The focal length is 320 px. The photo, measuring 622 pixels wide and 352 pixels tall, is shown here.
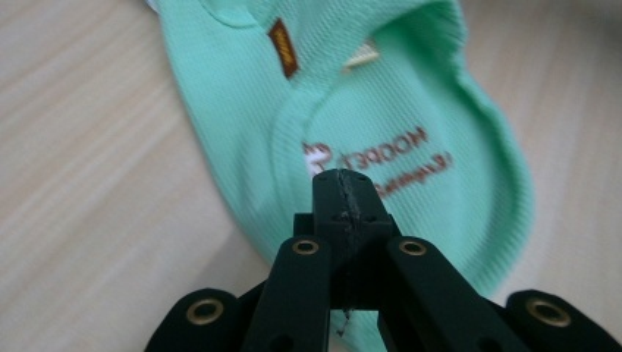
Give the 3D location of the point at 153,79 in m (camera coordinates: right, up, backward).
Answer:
(-0.082, 0.050, -0.164)

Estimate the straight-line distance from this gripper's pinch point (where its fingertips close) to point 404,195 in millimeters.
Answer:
53

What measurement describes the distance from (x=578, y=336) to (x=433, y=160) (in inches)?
4.53

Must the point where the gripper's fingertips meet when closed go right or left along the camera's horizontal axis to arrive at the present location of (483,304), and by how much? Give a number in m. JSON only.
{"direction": "right", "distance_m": 0.020}

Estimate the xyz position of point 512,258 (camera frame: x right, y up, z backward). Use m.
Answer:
(0.093, -0.038, -0.146)

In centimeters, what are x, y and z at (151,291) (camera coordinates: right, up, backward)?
(-6.4, -4.6, -12.7)

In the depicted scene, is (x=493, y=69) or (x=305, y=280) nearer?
(x=305, y=280)

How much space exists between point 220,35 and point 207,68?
21mm

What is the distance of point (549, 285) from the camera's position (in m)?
0.144

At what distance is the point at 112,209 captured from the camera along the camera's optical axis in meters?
0.137

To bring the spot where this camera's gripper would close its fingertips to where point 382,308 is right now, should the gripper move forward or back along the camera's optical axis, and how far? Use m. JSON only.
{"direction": "back", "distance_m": 0.036}

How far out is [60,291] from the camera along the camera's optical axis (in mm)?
124

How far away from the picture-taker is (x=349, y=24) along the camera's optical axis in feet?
0.501

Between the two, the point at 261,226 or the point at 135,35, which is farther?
the point at 135,35

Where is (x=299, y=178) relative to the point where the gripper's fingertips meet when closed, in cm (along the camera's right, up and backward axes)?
(-1.5, 0.7, -3.0)

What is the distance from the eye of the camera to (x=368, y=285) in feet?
0.258

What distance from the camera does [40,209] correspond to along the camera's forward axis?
0.134 m

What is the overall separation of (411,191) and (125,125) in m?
0.141

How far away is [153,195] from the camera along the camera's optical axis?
0.463 ft

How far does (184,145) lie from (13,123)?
7.9 cm

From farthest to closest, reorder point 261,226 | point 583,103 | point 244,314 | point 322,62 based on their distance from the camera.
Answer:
point 583,103 > point 322,62 > point 261,226 > point 244,314

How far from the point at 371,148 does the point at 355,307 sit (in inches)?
3.77

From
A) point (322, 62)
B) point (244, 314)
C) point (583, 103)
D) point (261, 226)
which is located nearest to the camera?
point (244, 314)

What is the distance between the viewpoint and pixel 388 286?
0.072 metres

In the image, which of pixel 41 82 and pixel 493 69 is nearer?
pixel 41 82

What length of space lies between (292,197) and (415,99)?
0.084 metres

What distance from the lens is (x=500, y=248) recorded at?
14.8 centimetres
